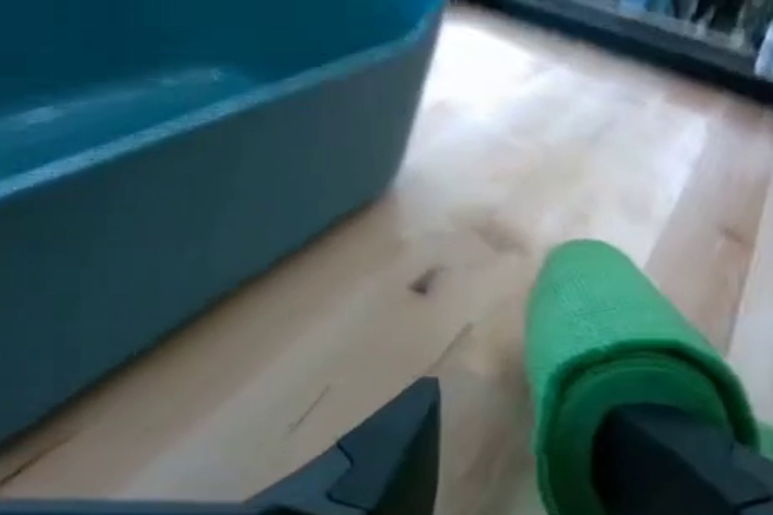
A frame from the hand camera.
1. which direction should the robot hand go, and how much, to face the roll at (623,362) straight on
right by 0.018 m and up by 0.015 m
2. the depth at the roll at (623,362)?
roughly 0.092 m
